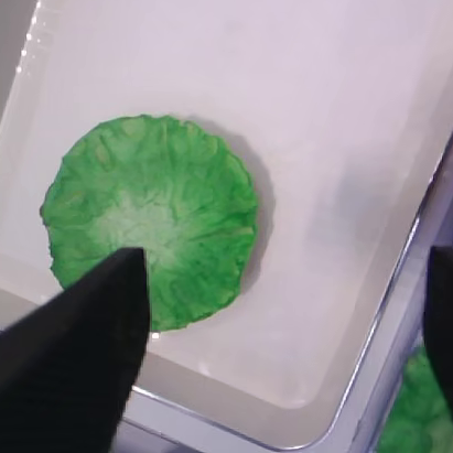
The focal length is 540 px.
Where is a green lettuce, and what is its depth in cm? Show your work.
Position in the image: (153, 183)
Edges: (59, 172), (246, 261)
Size in the image = √((246 - 59)² + (261 - 172)²) = 207 px
Physical size ≈ 11.3 cm
Distance from the camera = focal length × physical size / size in the image = 540 × 11.3 / 207 = 29.5 cm
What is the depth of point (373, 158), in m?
0.296
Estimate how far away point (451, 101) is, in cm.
28.8
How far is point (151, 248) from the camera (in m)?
0.296
